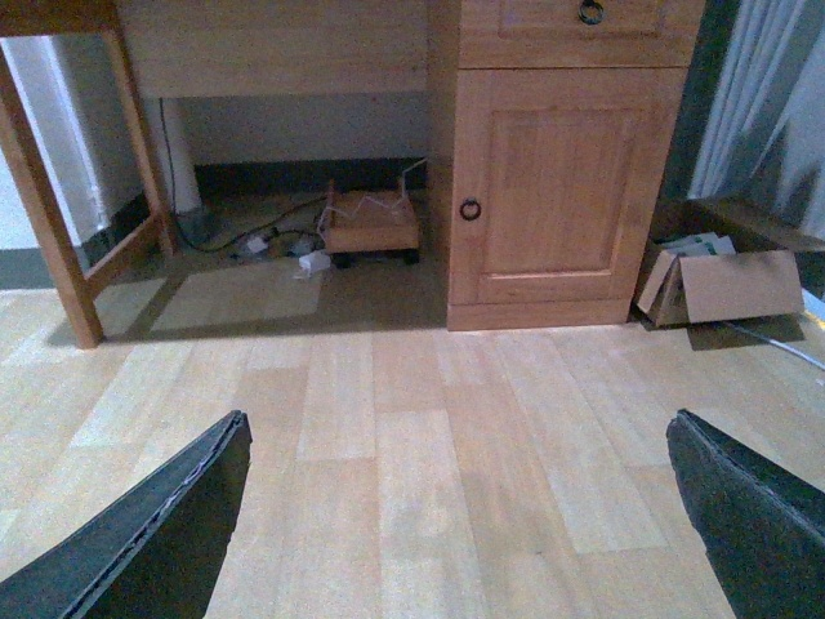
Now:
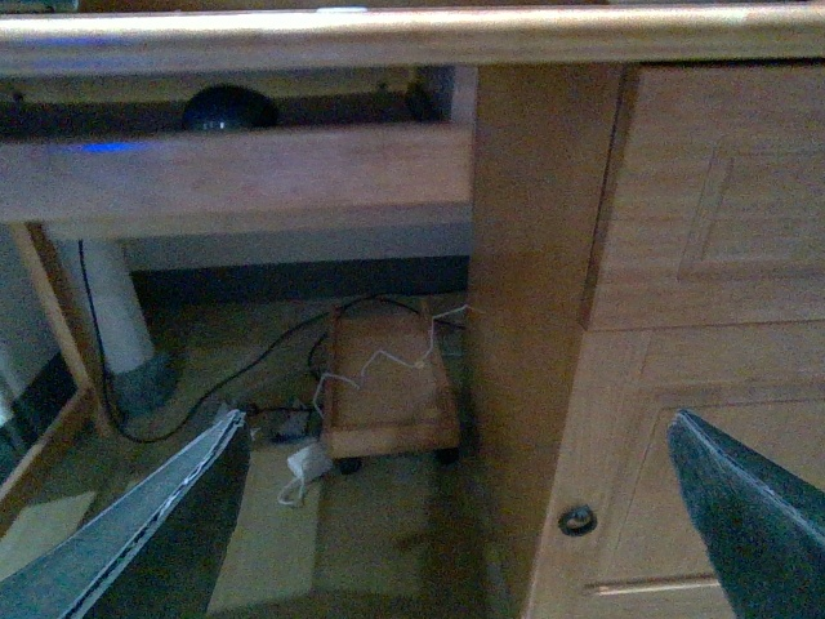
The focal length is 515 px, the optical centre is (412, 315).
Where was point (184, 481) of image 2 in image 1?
on the gripper
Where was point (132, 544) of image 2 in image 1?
on the gripper
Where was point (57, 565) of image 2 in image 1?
on the gripper
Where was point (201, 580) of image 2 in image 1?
on the gripper
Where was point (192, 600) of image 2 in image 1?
on the gripper
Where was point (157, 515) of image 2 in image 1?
on the gripper
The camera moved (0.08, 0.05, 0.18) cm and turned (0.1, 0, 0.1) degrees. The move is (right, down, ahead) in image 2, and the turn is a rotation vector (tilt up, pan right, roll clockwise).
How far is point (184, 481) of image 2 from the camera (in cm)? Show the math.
Same point in image 1: it moves with the camera, so can't triangulate
Depth by eye ≈ 7.8 cm
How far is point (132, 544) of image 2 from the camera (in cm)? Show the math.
Same point in image 1: it moves with the camera, so can't triangulate
Depth by eye ≈ 6.6 cm
